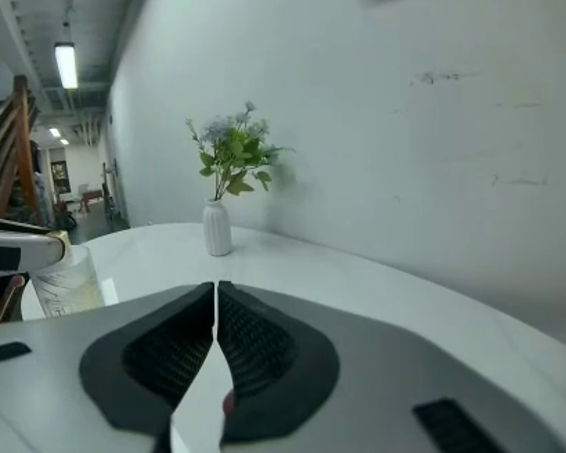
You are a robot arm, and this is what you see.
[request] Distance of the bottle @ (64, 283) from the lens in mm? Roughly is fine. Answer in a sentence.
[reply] The distance from the camera to the bottle @ (64, 283) is 117 mm.
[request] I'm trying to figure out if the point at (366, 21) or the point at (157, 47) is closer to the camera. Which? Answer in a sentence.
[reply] Of the point at (157, 47) and the point at (366, 21), the one nearer the lens is the point at (366, 21).
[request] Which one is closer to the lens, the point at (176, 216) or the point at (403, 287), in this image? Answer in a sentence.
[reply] For the point at (176, 216) versus the point at (403, 287), closer to the camera is the point at (403, 287).
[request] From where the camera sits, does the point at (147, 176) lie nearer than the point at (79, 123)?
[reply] yes
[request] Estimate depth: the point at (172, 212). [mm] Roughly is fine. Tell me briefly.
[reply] The depth at the point at (172, 212) is 1087 mm.
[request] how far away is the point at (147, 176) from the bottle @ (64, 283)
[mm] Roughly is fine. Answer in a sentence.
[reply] Measured point to point, the bottle @ (64, 283) and the point at (147, 176) are 1480 mm apart.
